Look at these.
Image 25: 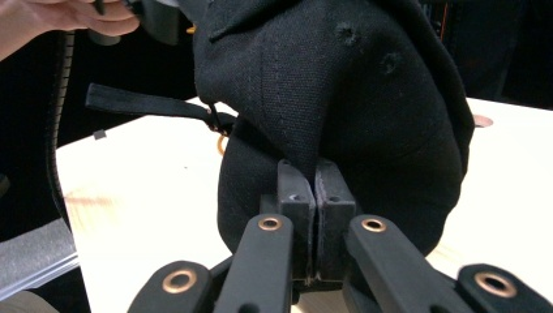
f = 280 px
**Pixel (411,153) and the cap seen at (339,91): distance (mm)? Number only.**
42

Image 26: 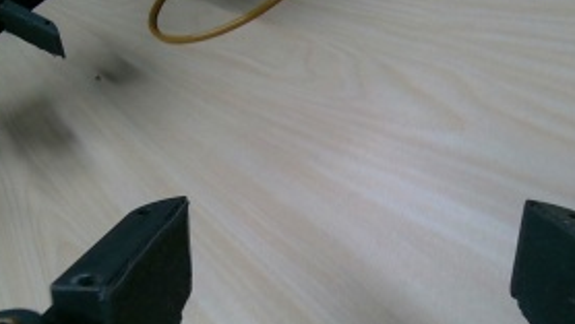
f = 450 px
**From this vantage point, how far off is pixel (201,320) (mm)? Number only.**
186

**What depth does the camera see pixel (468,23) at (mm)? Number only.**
237

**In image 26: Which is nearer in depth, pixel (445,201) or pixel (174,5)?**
pixel (445,201)

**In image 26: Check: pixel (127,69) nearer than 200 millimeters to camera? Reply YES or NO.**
NO

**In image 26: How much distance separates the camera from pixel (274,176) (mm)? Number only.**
223

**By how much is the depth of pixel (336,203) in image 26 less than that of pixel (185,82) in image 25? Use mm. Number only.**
1112

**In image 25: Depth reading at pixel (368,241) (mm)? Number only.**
64

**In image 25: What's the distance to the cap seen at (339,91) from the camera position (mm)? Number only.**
92

